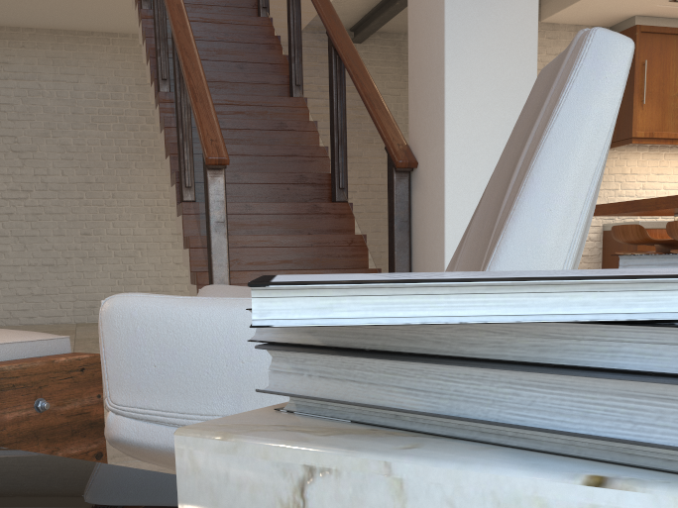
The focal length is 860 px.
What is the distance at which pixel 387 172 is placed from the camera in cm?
450

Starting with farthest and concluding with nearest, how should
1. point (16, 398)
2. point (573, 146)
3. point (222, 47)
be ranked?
point (222, 47) > point (16, 398) > point (573, 146)

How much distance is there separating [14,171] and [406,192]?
5.87 meters

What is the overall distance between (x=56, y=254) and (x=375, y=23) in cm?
395

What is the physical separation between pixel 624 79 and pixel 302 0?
15.3 ft

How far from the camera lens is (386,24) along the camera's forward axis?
980 cm

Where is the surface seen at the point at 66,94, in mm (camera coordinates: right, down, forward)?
(-2693, -1534, 9136)

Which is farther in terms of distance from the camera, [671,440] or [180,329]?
[180,329]

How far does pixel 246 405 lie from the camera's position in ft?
4.49

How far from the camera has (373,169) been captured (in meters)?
4.72

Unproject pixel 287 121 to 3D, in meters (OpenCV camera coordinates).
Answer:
(-0.33, -0.84, 5.90)

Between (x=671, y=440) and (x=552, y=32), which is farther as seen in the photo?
(x=552, y=32)

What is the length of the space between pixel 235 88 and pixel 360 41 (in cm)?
385

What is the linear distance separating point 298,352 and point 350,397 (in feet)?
0.12

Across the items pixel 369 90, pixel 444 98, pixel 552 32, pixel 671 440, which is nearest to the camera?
pixel 671 440

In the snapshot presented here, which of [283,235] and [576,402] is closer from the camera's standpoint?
[576,402]

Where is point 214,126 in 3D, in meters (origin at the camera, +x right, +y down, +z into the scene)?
(-0.57, -0.57, 4.20)

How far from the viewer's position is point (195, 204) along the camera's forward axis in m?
4.76

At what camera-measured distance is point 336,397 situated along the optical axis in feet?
1.35

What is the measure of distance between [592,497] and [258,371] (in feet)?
3.62

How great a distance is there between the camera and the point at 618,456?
12.6 inches

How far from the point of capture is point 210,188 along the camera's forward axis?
406cm

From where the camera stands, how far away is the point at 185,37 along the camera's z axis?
4.89 meters
